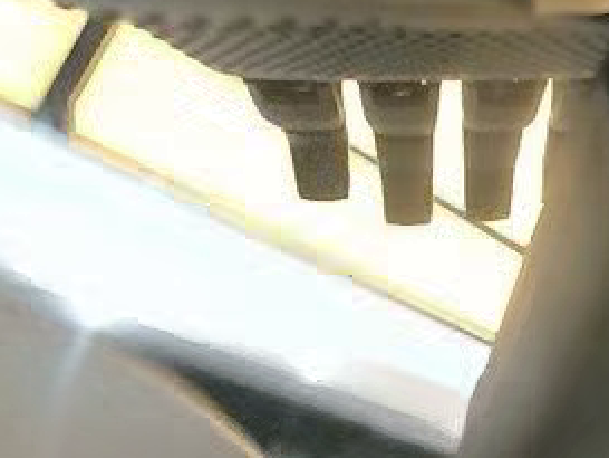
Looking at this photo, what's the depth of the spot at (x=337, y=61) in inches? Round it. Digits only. 3
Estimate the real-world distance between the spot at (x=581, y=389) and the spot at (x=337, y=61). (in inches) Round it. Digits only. 2
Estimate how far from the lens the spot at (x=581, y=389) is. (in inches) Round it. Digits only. 2
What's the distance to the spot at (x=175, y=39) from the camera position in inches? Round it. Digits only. 3
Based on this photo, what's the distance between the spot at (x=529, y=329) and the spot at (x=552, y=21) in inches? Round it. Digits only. 1
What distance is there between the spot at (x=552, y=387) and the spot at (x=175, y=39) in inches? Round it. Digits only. 2
